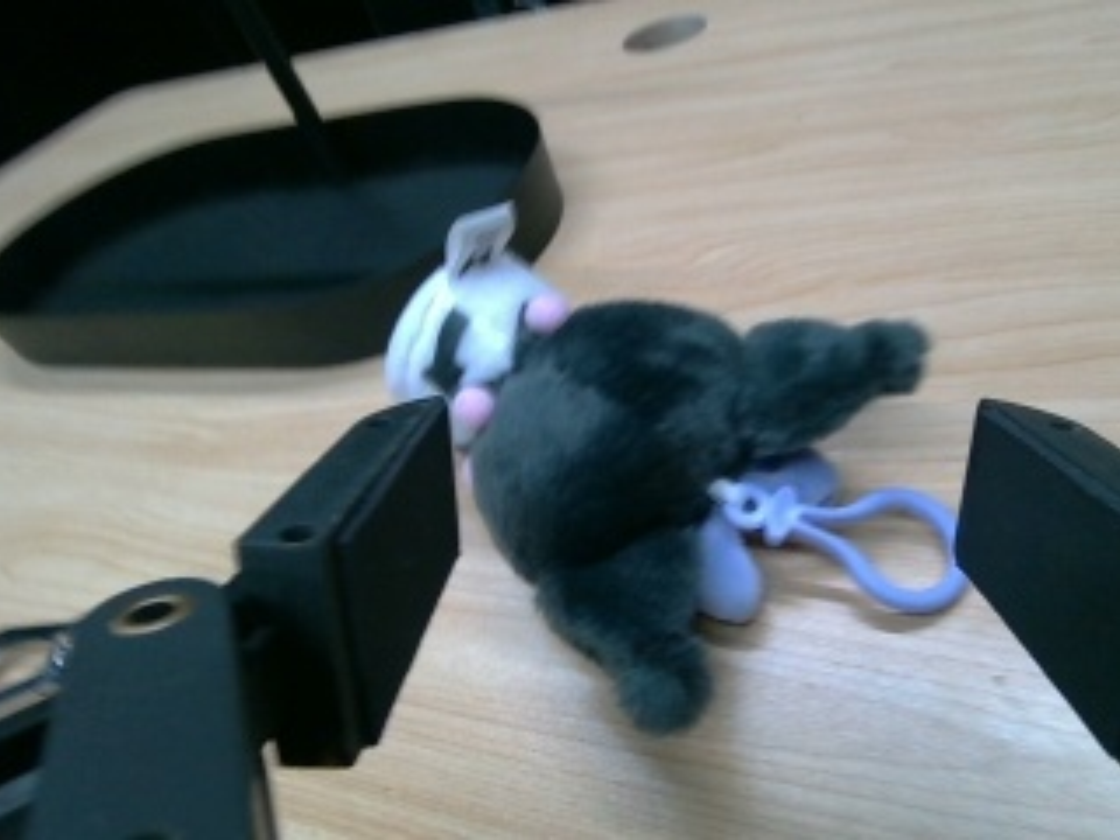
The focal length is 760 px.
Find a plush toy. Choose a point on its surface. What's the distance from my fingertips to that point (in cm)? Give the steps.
Where the fingertips would meet: pixel (706, 464), depth ≈ 11.2 cm
Plush toy: pixel (635, 407), depth ≈ 14.7 cm
Ahead = object depth - fingertip depth = 14.7 - 11.2 = 3.5 cm
Right of the fingertips ≈ -1.1 cm
Down from the fingertips ≈ -0.9 cm
Distance = √(ahead² + right² + down²) = √(3.5² + (-1.1)² + (-0.9)²) = 3.8 cm
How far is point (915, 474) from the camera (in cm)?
18.1
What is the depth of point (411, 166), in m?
0.382
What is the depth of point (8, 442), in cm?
30.2
